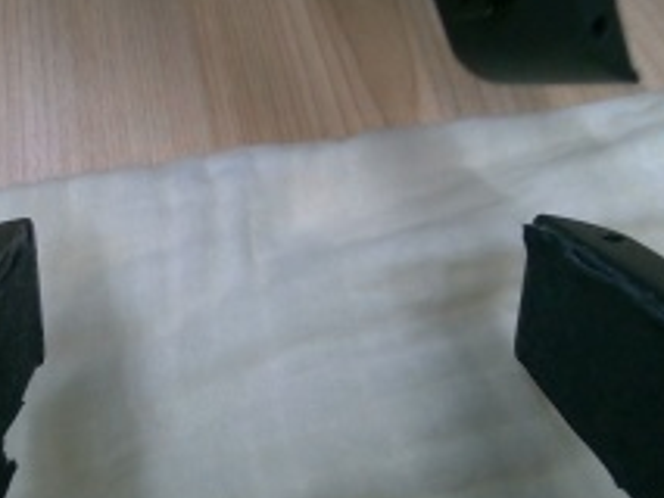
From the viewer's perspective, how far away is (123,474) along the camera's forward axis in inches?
4.31

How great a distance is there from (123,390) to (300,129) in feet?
0.202

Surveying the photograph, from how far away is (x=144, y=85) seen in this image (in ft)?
0.455

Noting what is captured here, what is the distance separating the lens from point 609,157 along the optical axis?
0.458 ft

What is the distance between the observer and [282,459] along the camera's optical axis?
0.369ft

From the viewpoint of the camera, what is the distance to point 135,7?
0.482ft

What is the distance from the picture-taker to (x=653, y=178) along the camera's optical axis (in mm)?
138

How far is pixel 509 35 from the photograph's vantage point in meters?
0.114

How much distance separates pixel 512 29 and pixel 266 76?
0.052 metres

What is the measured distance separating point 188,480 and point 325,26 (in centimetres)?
9.7

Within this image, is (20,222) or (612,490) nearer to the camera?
(20,222)

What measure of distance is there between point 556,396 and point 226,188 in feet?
0.227

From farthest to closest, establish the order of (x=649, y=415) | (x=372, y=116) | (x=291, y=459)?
1. (x=372, y=116)
2. (x=291, y=459)
3. (x=649, y=415)

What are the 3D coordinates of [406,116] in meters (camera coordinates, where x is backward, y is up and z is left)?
(-0.140, 0.027, -0.015)

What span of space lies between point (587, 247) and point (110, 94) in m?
0.098

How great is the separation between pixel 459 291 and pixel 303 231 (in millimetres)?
30

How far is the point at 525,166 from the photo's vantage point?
13.7cm

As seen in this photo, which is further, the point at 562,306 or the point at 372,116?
the point at 372,116

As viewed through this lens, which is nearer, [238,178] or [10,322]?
[10,322]

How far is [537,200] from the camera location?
13.5 centimetres

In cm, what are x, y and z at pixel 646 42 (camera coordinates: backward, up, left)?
(-15.2, 4.4, -6.5)

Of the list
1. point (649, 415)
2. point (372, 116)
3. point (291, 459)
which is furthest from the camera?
point (372, 116)

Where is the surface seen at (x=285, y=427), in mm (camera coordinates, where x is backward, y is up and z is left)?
(-115, -30, 8)
